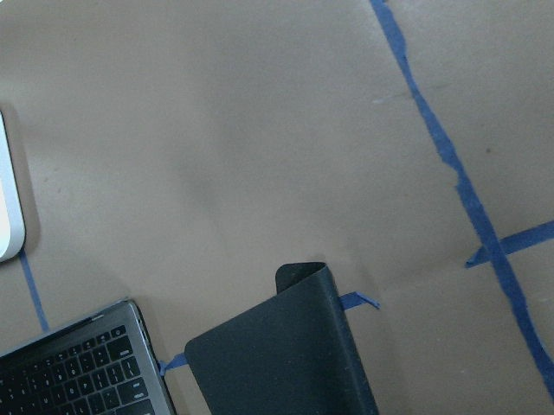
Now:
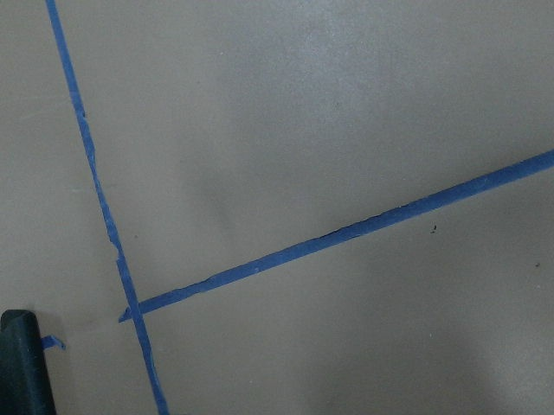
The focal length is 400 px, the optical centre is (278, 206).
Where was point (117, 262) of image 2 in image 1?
[457, 188]
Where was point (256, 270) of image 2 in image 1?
out of view
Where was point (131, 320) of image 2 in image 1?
[488, 263]
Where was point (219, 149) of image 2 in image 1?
out of view
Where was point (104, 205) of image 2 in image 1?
[427, 114]
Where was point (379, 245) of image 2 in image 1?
out of view
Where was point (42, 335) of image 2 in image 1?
[342, 293]
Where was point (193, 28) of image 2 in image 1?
out of view
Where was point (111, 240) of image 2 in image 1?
[444, 160]
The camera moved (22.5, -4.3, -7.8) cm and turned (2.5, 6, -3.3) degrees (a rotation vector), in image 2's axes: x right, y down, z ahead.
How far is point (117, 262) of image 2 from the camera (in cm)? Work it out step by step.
Same point in image 1: (457, 188)
Lens distortion: small
Corrected for the turn = (457, 188) rotated by (-2.5, -6, 3.3) degrees = (409, 215)
Disparity in x = 409 - 117 = 292 px
Pixels from centre = 409 - 278 = 131 px
Depth = (focal length * move right - pixels from centre * move ahead) / disparity = (400 * 22.5 - 131 * (-7.8)) / 292 = (9000 - (-1021.8)) / 292 = 10021.8 / 292 = 34.3 cm
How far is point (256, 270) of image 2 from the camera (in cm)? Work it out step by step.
Same point in image 1: out of view, so can't triangulate
Depth ≈ 30.9 cm
